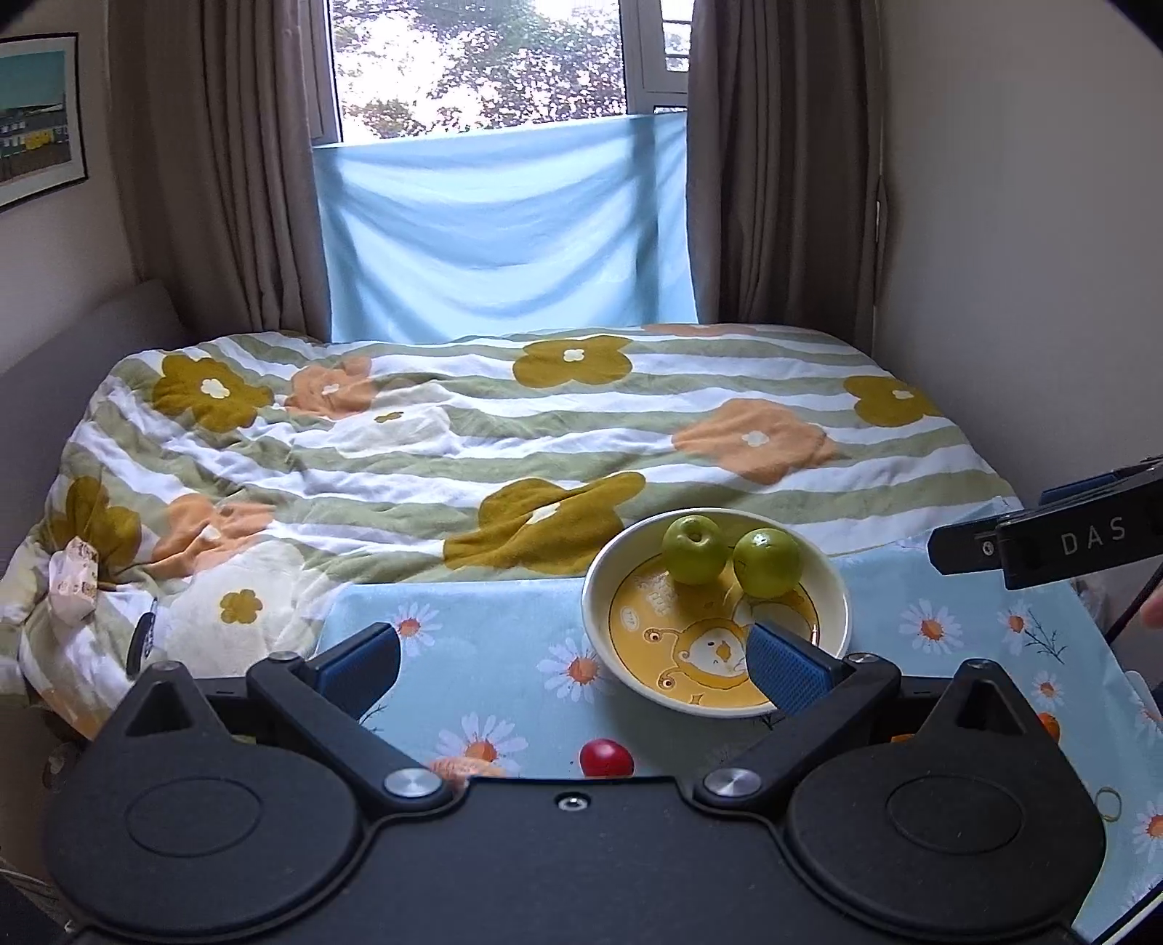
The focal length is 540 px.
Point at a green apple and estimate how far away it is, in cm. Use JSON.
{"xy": [696, 552], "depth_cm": 39.4}
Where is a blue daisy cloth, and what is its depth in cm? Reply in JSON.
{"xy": [502, 680], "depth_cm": 37.0}
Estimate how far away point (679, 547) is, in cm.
39.9
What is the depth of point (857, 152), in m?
1.080
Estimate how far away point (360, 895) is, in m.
0.041
